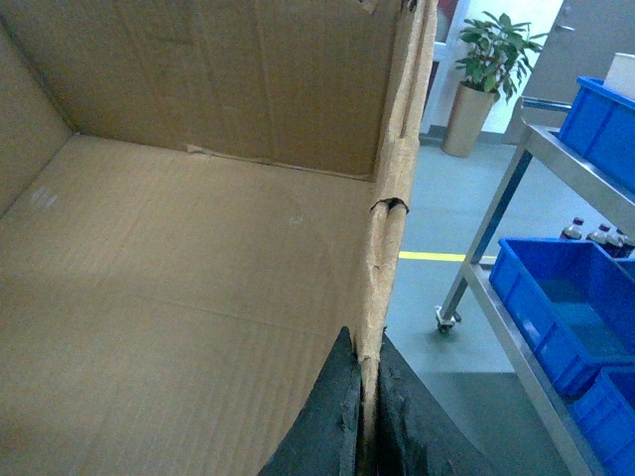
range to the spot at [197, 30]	10.3 in
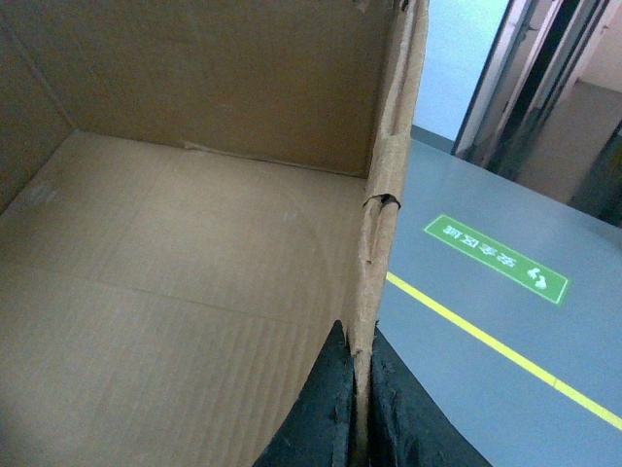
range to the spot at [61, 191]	13.3 in
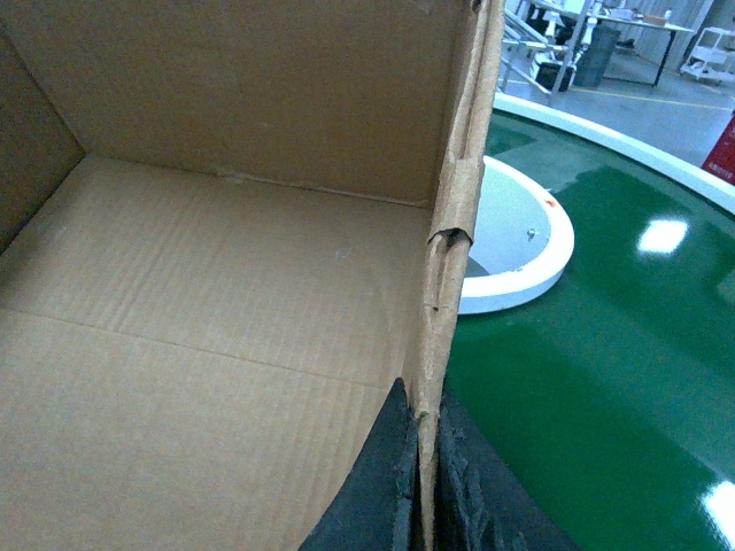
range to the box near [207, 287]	12.3 in
